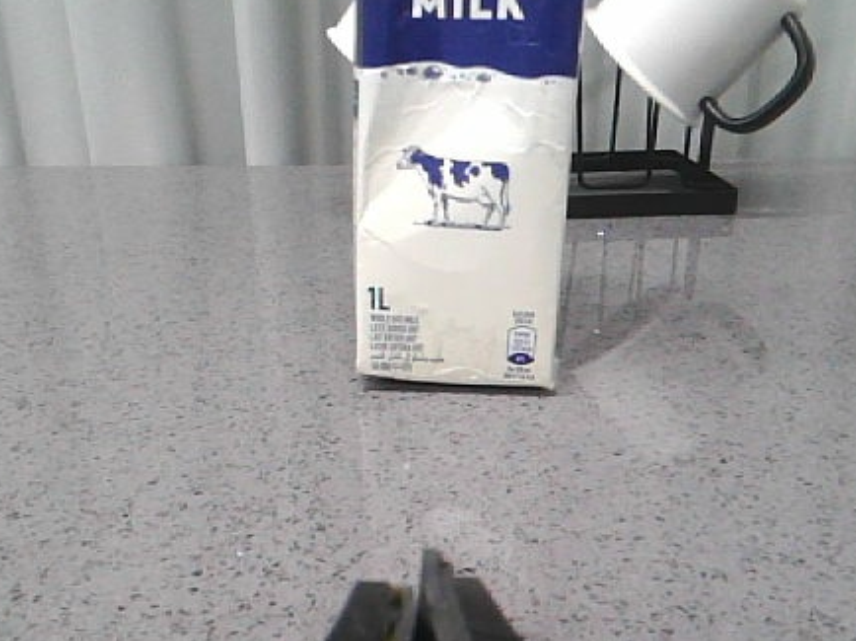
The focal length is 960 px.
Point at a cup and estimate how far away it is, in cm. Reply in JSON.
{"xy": [685, 44], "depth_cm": 51.7}
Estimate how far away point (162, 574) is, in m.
0.259
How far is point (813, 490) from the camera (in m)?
0.292
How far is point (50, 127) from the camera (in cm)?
74.5
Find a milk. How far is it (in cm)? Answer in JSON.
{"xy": [466, 73], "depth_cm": 31.2}
